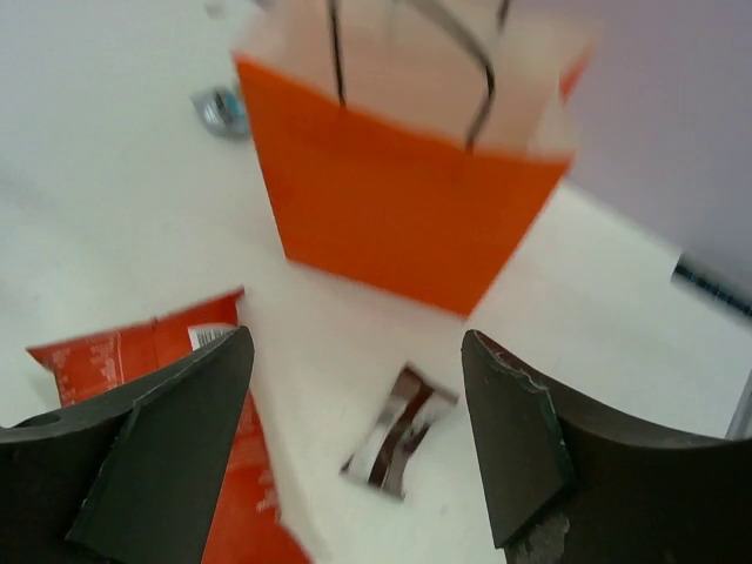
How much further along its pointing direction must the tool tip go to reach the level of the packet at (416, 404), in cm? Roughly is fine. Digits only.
11
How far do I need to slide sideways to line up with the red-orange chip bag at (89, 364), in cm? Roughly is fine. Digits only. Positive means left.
+23
